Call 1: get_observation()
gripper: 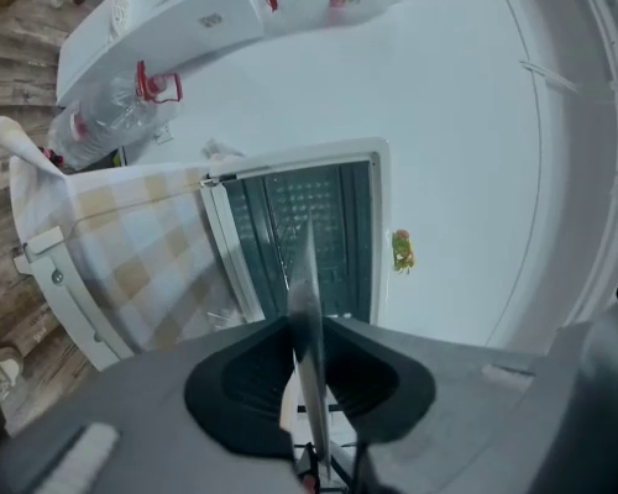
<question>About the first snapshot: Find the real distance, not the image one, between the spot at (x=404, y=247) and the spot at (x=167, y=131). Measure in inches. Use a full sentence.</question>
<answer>Going straight from the spot at (x=404, y=247) to the spot at (x=167, y=131) covers 36.4in.</answer>
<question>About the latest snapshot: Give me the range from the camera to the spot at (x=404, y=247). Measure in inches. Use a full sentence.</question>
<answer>Along the camera's viewing axis, the spot at (x=404, y=247) is 17.9in out.</answer>
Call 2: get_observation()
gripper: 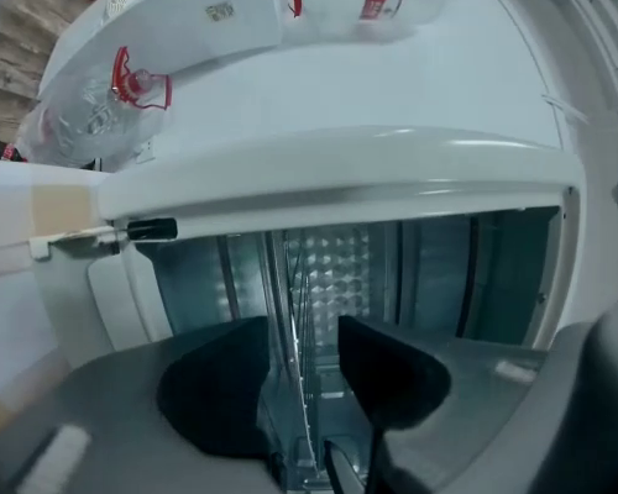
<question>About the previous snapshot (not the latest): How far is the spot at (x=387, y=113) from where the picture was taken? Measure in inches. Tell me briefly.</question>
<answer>The spot at (x=387, y=113) is at a depth of 20.1in.</answer>
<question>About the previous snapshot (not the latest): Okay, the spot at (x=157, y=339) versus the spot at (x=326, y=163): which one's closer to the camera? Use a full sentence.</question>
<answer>Checking the spot at (x=157, y=339) against the spot at (x=326, y=163), the one with less depth is the spot at (x=157, y=339).</answer>
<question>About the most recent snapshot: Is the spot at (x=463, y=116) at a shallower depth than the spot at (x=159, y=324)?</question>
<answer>no</answer>
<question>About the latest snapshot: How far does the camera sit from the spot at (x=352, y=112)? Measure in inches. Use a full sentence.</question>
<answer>The estimated depth of the spot at (x=352, y=112) from the camera is 15.7in.</answer>
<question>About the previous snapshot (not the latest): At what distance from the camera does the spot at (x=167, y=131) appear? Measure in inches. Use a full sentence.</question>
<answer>Relative to the camera, the spot at (x=167, y=131) sits at a depth of 21.2in.</answer>
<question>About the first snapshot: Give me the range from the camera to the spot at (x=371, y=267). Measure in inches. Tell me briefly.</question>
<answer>The spot at (x=371, y=267) is at a depth of 11.6in.</answer>
